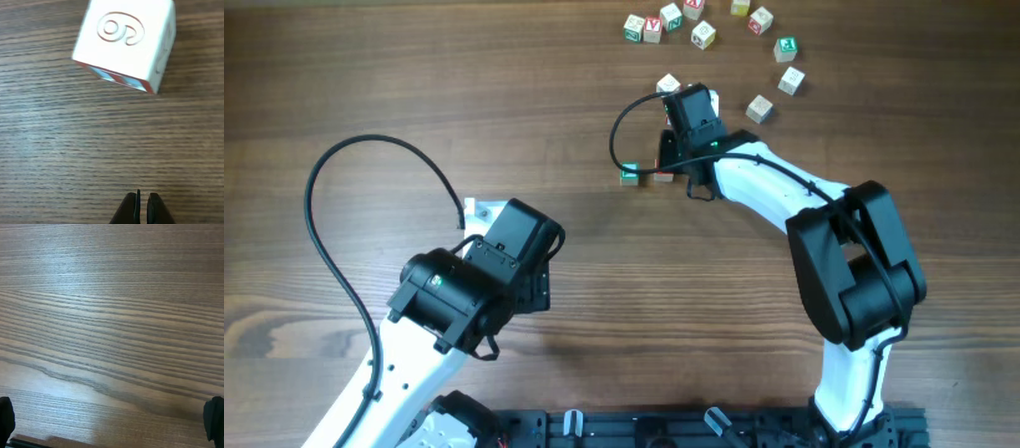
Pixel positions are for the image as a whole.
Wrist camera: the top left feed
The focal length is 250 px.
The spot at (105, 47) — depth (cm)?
8.8 cm
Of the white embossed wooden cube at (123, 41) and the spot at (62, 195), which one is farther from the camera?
the spot at (62, 195)
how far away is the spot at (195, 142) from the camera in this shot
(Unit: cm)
10.5 cm
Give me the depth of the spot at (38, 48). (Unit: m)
0.131 m
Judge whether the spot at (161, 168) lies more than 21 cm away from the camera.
no
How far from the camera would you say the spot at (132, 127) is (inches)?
4.5 in
